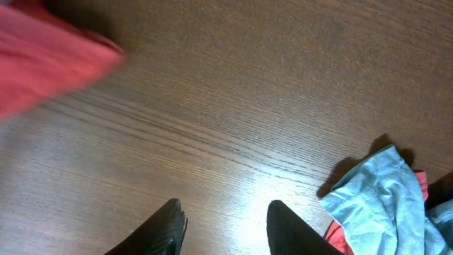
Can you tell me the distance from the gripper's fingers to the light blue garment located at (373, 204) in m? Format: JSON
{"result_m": 0.22}
